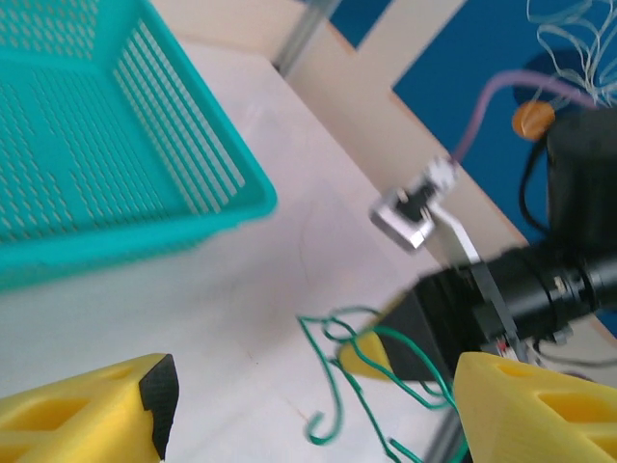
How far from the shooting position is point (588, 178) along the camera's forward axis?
7.40 inches

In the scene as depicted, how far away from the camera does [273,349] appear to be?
37.9cm

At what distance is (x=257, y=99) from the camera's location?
0.673 metres

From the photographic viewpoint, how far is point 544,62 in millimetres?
588

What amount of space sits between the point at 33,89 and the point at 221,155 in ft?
0.715

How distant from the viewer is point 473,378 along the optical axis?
3.30 inches

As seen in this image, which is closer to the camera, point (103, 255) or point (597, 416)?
point (597, 416)

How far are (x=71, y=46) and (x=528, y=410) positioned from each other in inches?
21.54

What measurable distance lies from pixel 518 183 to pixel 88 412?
711mm

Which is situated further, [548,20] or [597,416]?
[548,20]

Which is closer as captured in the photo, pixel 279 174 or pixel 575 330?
pixel 279 174

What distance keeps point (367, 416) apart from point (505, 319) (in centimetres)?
24.9

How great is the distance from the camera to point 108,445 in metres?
0.066

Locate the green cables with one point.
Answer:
(352, 386)

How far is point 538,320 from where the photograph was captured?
0.222m

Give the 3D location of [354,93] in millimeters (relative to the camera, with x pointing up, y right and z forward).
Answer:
(288, 95, 791)

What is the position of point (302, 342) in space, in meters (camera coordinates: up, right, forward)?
(-0.119, -0.007, 0.405)

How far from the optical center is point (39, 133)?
14.53 inches
